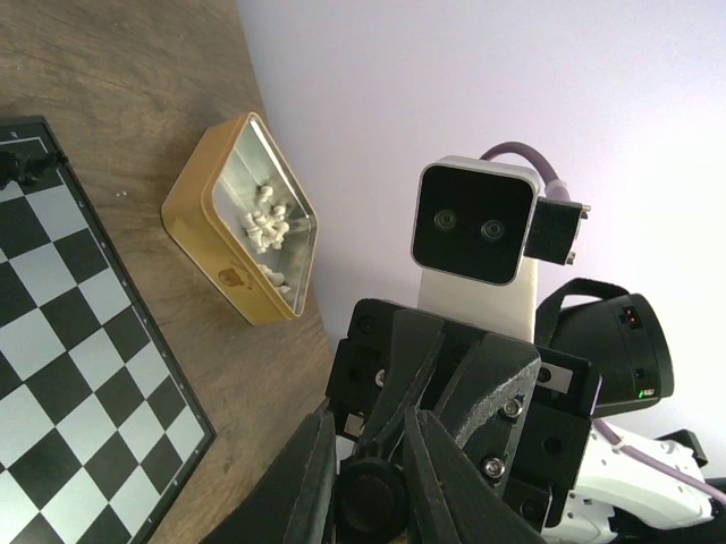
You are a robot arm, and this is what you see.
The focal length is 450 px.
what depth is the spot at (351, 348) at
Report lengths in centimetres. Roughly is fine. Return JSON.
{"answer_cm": 19}
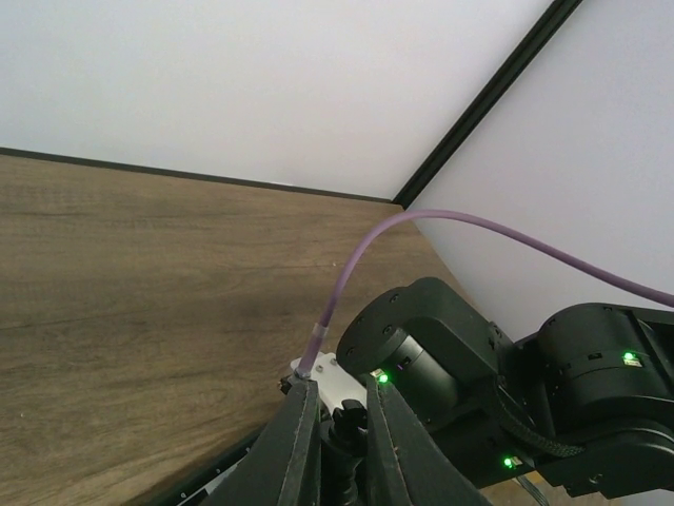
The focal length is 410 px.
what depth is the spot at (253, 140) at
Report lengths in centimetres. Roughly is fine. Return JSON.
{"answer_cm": 65}
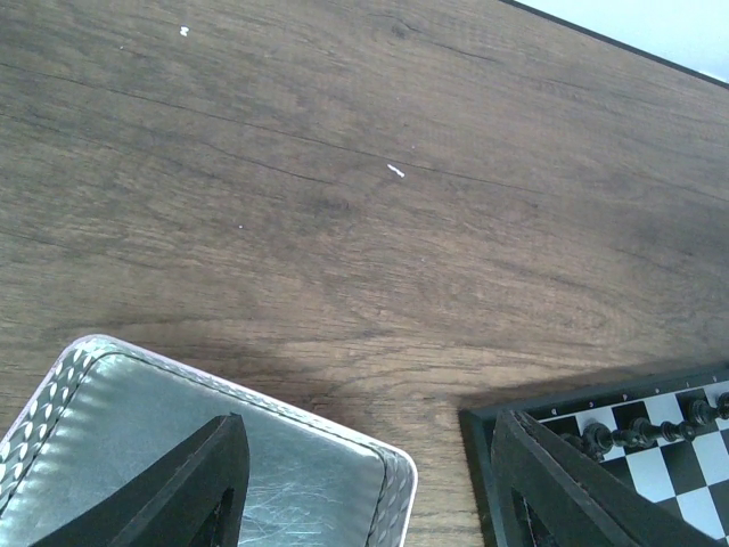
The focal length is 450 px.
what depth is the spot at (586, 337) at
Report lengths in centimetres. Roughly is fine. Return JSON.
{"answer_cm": 34}
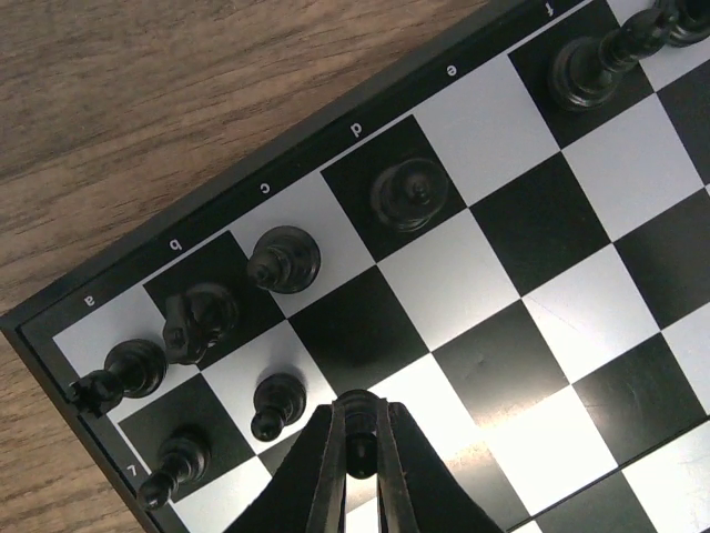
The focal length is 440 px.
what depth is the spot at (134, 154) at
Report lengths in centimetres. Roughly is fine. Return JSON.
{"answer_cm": 14}
